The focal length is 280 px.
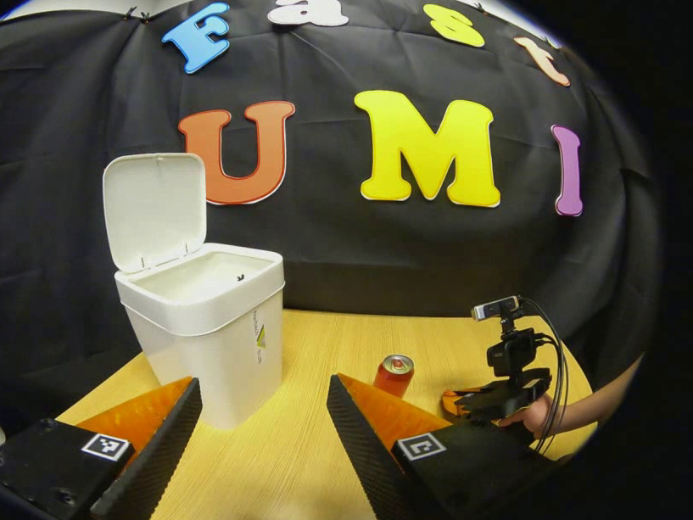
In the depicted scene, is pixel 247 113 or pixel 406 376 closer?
pixel 406 376

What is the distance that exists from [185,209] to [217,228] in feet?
0.824

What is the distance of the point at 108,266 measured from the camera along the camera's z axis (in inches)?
22.06

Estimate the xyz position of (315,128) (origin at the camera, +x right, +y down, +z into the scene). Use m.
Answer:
(-0.053, -0.347, 0.564)

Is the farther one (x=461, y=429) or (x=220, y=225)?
(x=220, y=225)

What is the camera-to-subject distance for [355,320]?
73.1 centimetres

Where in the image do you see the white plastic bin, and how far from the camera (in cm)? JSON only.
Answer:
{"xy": [207, 331], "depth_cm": 25.3}

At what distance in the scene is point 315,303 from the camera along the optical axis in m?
0.730

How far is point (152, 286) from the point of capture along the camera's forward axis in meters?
0.324

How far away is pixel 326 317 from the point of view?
73.4 centimetres

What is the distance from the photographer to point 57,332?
400mm

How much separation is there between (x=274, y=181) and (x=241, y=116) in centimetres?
21.6

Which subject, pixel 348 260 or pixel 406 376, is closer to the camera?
pixel 406 376

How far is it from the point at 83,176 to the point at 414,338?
103.2 centimetres

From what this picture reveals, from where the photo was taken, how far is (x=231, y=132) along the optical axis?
0.558m

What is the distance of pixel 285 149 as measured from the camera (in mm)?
578

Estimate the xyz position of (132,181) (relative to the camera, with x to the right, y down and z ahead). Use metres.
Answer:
(-0.279, -0.130, 0.269)

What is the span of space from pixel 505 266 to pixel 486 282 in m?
0.073
